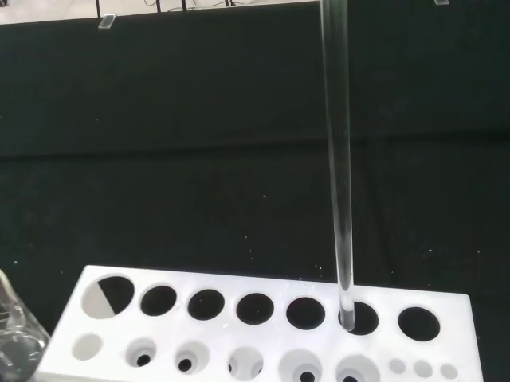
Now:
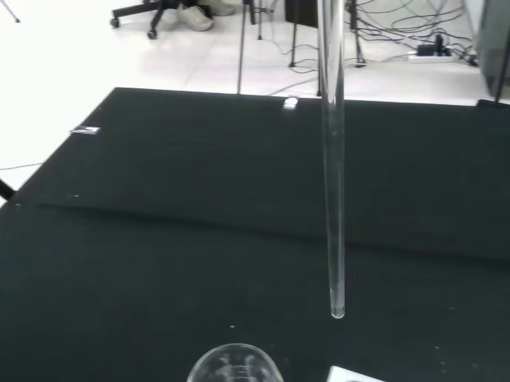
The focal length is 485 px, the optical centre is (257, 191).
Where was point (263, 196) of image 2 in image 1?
[65, 120]
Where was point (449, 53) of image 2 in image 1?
out of view
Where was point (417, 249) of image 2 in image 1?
[232, 146]
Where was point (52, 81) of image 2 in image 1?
out of view
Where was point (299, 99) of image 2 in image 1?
[116, 17]
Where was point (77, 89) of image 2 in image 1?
out of view
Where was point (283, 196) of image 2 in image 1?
[89, 116]
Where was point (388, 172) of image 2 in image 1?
[207, 76]
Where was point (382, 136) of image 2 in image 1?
[203, 42]
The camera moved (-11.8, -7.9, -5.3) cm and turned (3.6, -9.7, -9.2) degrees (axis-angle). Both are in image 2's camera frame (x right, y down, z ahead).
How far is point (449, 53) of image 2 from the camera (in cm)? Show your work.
Same point in image 1: out of view, so can't triangulate
Depth by eye ≈ 249.9 cm
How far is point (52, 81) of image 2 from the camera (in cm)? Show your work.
Same point in image 1: out of view, so can't triangulate
Depth by eye ≈ 257.9 cm
